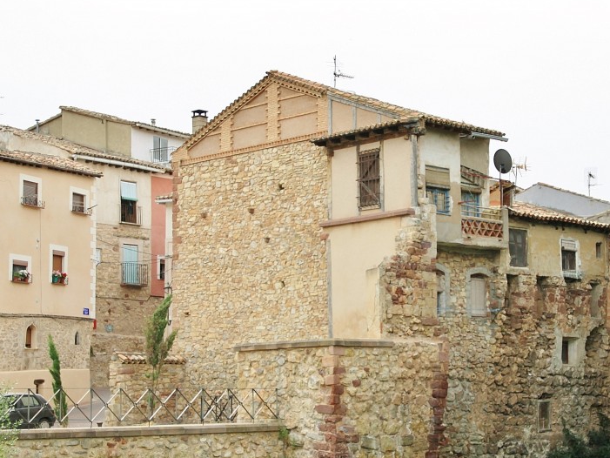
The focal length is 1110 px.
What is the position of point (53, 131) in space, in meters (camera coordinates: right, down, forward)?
(-10.52, -4.06, 47.06)

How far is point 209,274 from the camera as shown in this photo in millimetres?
30857

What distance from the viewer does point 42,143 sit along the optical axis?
42.7 m

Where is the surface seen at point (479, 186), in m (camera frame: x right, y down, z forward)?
(4.63, -1.12, 29.32)

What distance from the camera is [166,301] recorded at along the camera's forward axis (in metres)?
31.8

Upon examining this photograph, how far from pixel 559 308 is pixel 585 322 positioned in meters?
1.25

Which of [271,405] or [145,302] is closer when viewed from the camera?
[271,405]

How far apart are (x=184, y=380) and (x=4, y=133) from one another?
52.4 feet

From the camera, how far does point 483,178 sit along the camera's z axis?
29.3 metres

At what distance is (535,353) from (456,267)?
12.5 feet

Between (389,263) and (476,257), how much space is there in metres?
3.83

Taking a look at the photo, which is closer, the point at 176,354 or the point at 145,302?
the point at 176,354

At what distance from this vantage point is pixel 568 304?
102 ft

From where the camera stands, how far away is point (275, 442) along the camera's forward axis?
18952 mm

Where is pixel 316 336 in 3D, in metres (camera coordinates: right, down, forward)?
(0.28, 2.66, 27.51)

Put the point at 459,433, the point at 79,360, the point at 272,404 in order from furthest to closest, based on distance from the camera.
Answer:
the point at 79,360 → the point at 459,433 → the point at 272,404

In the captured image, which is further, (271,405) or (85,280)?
(85,280)

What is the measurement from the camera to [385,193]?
2718 cm

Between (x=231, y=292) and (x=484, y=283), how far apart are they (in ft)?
22.4

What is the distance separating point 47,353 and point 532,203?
59.3 feet

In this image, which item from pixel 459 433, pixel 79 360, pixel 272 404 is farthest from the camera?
pixel 79 360

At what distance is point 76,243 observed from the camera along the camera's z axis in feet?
134

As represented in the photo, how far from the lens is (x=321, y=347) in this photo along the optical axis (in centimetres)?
1928
